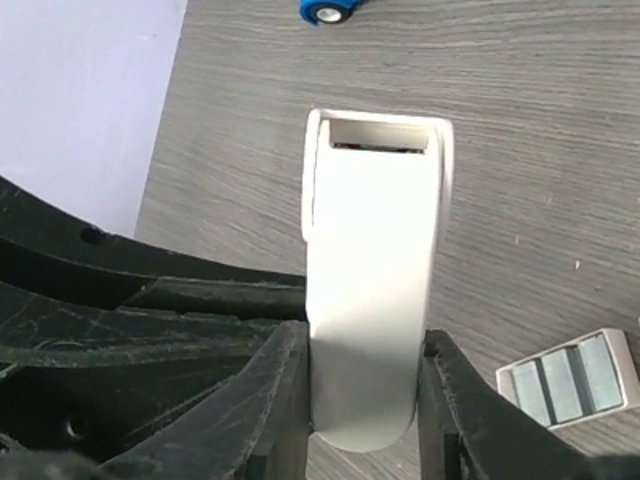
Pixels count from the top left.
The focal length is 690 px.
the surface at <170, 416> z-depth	17.5 centimeters
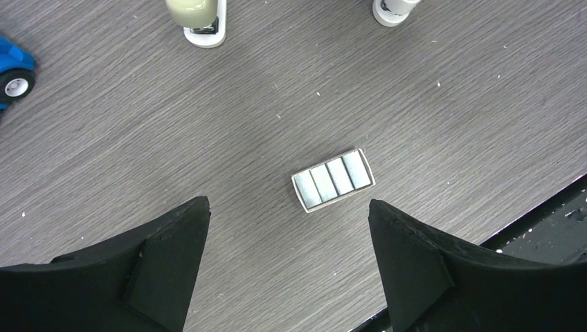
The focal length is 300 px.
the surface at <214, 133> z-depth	22.5 centimeters
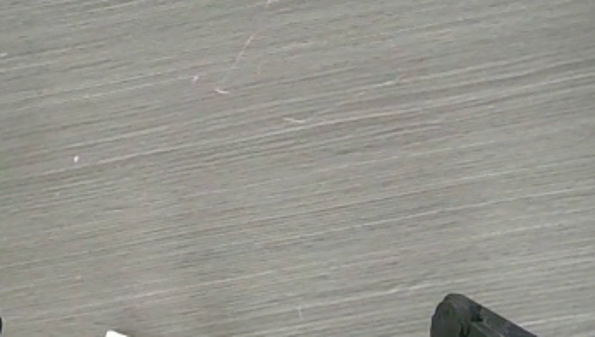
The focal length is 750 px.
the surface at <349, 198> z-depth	42.4 centimeters
